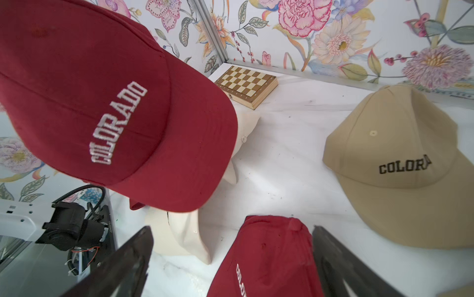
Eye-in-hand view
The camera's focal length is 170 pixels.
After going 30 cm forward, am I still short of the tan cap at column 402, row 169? nope
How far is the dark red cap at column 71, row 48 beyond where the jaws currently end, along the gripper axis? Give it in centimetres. 5.2 cm
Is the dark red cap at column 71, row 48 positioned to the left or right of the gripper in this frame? left
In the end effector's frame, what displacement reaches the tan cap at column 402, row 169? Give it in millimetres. right 250 mm, down 54 mm and forward 141 mm
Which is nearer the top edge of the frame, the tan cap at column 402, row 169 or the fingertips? the tan cap at column 402, row 169
